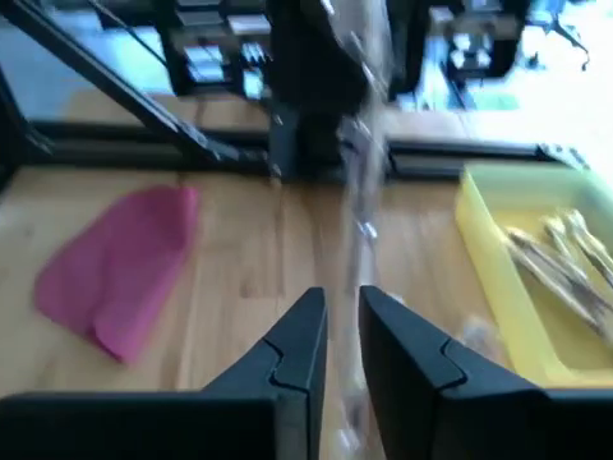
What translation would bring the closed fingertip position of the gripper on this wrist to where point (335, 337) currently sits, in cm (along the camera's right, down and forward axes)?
(1.5, 8.0, 26.8)

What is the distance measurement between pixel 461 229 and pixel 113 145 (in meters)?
0.44

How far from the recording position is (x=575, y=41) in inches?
119.19

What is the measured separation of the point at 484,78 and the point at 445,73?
0.077ft

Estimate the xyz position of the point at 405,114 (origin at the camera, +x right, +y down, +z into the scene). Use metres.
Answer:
(0.153, -0.178, 0.636)

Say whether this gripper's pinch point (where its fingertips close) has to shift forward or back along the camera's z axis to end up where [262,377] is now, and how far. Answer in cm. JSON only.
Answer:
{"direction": "back", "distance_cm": 4.8}

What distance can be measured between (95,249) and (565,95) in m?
2.92

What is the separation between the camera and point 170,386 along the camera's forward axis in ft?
1.10

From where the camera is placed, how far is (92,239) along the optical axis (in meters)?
0.42

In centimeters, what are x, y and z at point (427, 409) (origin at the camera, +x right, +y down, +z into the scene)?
(1.8, 2.7, 6.1)

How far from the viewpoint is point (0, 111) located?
1.451 feet

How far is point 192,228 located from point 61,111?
0.28 meters

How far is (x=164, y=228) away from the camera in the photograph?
0.44 m

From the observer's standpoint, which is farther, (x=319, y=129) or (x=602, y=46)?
(x=602, y=46)

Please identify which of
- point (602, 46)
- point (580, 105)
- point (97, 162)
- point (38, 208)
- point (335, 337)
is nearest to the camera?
point (335, 337)

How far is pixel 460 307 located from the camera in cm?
41.4

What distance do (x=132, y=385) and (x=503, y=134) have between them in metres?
0.59

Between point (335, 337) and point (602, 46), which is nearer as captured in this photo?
point (335, 337)

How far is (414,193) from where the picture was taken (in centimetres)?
52.8

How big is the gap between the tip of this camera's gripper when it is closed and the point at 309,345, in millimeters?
39

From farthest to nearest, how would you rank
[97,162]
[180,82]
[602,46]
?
[602,46], [97,162], [180,82]

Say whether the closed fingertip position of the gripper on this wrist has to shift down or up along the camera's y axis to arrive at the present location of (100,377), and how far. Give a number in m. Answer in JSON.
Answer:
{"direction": "down", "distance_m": 0.102}

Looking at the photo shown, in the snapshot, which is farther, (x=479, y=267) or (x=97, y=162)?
(x=97, y=162)

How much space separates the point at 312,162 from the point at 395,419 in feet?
1.50

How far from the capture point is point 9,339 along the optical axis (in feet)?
1.15

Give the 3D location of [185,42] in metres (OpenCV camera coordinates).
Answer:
(-0.061, -0.095, 0.209)

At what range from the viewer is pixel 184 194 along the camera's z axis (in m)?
0.45
